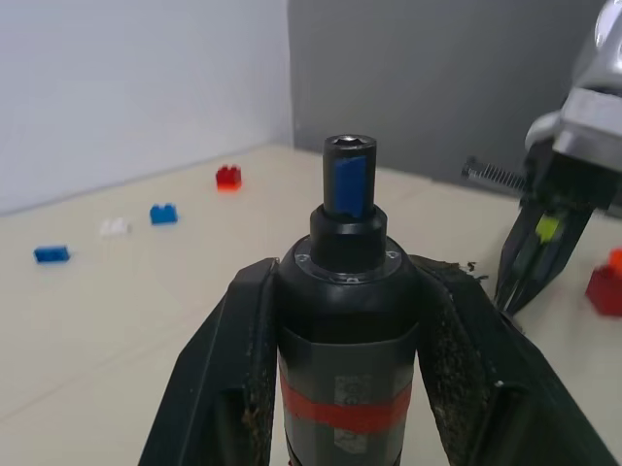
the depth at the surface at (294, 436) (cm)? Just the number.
9.3

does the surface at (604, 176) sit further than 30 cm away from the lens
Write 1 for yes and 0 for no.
0

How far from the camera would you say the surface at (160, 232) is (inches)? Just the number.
18.7

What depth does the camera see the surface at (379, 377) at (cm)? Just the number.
8.1

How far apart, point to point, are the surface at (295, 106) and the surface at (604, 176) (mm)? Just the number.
769

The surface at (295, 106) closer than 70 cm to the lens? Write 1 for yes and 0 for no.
0

